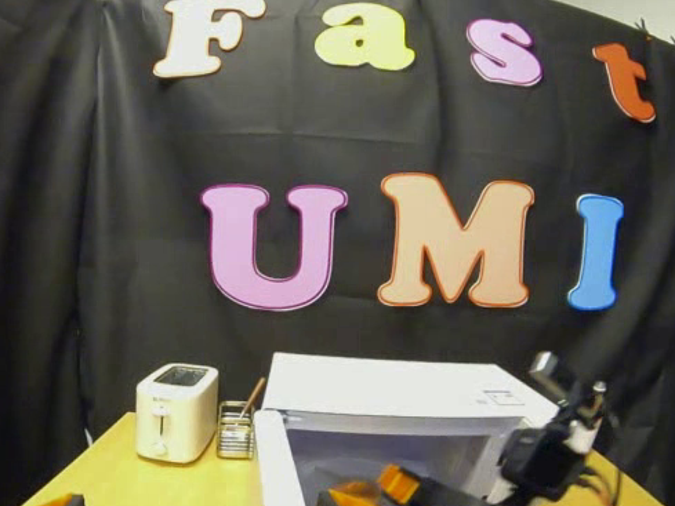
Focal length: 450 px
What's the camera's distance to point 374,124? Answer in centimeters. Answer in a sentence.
By my estimate, point 374,124 is 101.7 centimeters from the camera.
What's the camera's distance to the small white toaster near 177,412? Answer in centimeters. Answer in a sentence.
By my estimate, the small white toaster near 177,412 is 68.5 centimeters from the camera.
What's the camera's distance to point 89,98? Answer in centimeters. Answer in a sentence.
By my estimate, point 89,98 is 92.5 centimeters from the camera.
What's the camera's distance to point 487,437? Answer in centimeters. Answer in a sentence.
By my estimate, point 487,437 is 52.7 centimeters from the camera.
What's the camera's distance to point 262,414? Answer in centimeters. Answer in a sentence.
By my estimate, point 262,414 is 46.7 centimeters from the camera.
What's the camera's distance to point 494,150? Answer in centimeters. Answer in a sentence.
By my estimate, point 494,150 is 100.9 centimeters from the camera.
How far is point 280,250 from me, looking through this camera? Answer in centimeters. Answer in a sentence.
The distance between the lens and point 280,250 is 99.8 centimeters.
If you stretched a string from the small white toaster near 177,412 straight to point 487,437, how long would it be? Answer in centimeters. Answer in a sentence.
The distance separating the small white toaster near 177,412 and point 487,437 is roughly 51.8 centimeters.
